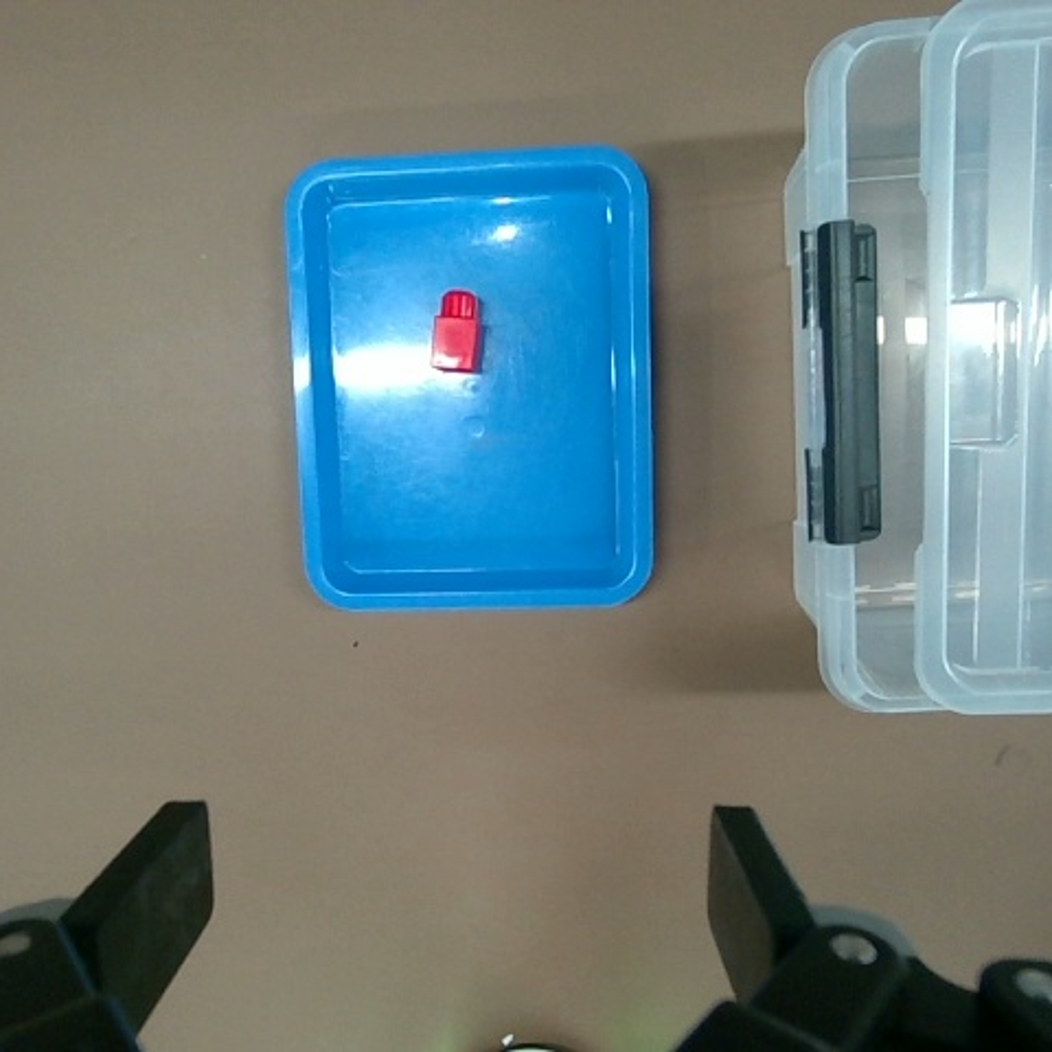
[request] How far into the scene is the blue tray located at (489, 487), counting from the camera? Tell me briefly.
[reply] Looks like 661 mm.
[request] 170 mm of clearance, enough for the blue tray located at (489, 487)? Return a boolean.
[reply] False
